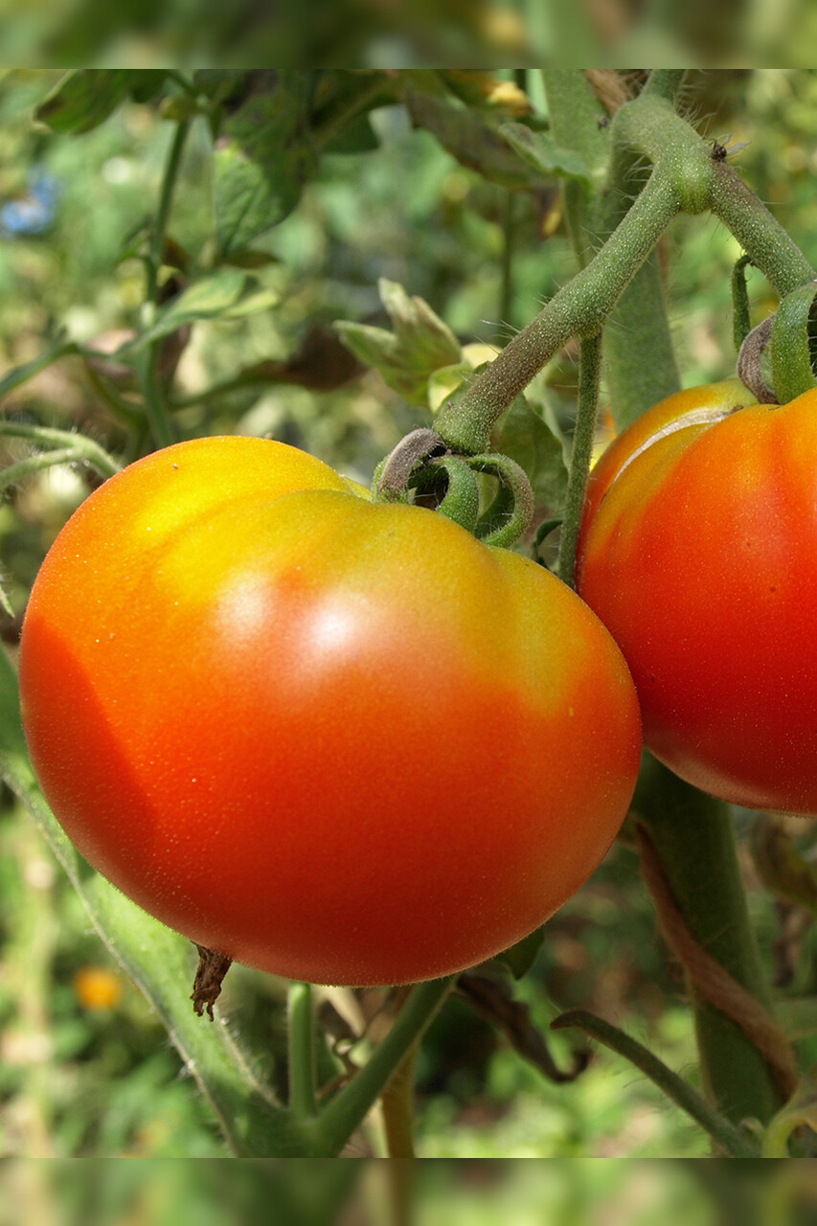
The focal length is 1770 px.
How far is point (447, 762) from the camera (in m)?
0.220
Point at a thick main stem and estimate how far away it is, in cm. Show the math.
Location: (560, 320)
Endpoints: (448, 442), (673, 185)
Size in the image = sqrt((673 - 448)^2 + (442 - 185)^2) = 342 px
Actual size ≈ 4.7 cm
Depth = focal length * actual size / size in the image = 1770 * 4.7 / 342 = 24.3 cm
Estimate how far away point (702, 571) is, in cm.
24.0
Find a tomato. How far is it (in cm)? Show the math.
Location: (319, 716)
Endpoints: (34, 583), (603, 849)
Size in the image = sqrt((603 - 34)^2 + (849 - 583)^2) = 628 px
Actual size ≈ 8.0 cm
Depth = focal length * actual size / size in the image = 1770 * 8.0 / 628 = 22.5 cm
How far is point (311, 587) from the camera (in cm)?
22.3
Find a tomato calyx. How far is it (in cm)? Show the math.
Location: (458, 487)
Endpoints: (385, 459), (533, 515)
Size in the image = sqrt((533 - 385)^2 + (515 - 459)^2) = 158 px
Actual size ≈ 2.2 cm
Depth = focal length * actual size / size in the image = 1770 * 2.2 / 158 = 24.6 cm
